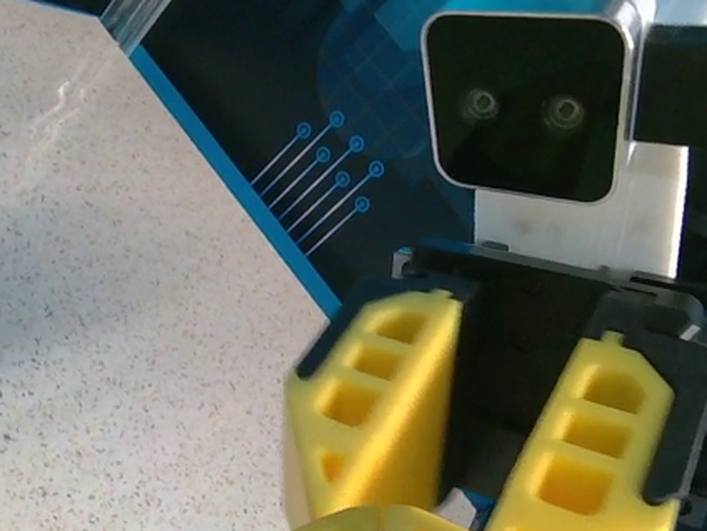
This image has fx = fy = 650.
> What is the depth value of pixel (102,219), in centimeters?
54.5 centimeters
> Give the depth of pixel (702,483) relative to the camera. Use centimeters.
14.6 centimeters
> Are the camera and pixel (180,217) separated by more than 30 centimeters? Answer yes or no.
yes
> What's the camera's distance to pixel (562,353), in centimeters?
15.6 centimeters
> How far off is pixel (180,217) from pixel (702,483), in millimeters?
553 millimeters
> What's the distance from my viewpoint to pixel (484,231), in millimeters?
176 millimeters
